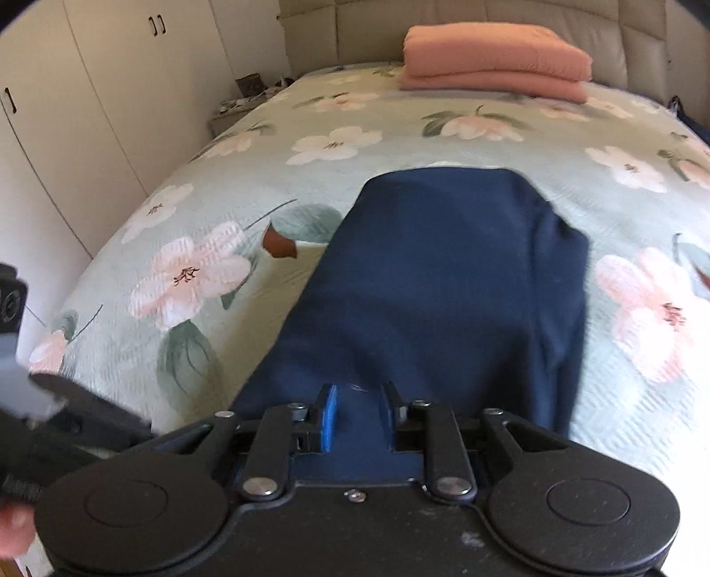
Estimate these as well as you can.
Ranking pixel <605, 218> and pixel <391, 61> by depth, the farther comes out as pixel <391, 61>.
Ranking pixel <183, 330> and pixel <458, 209> by depth, the farther comes out as pixel <183, 330>.
Ranking pixel <296, 229> and pixel <425, 37> by depth, the farther comes out as pixel <425, 37>.
The depth of pixel <621, 254> is twelve inches.
